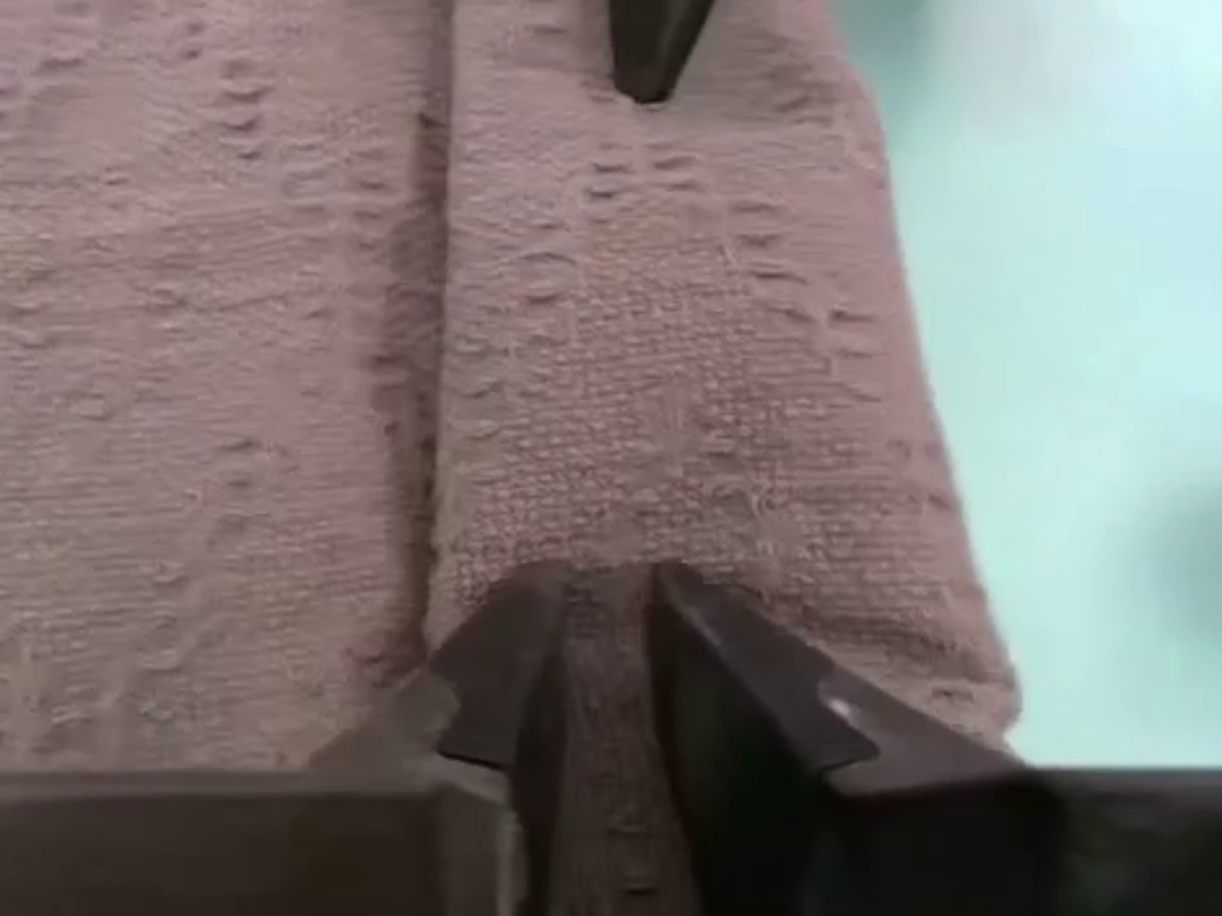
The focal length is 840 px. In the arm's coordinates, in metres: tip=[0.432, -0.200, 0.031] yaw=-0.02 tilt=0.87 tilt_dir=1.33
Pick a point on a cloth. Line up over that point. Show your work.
Cloth: at (242, 317)
Where the gripper would land: (601, 603)
Error right in the image ~ -0.053 m
Error up in the image ~ 0.047 m
Image right, in the arm's axes = (cos(yaw), sin(yaw)) = (cos(-0.02), sin(-0.02)) = (1.000, -0.020)
Image up, in the arm's axes = (-sin(yaw), cos(yaw)) = (0.020, 1.000)
Move = error right * image right + error up * image up = -0.053 * (1.000, -0.020) + 0.047 * (0.020, 1.000) = (-0.052, 0.048) m
Target = tip + move = (0.432, -0.200) + (-0.052, 0.048) = (0.380, -0.152) m
Length of the move = sqrt((-0.052)**2 + 0.048**2) = 0.071 m
Lined up before the move (within 0.02 m)? 0.071 >= 0.02, so no
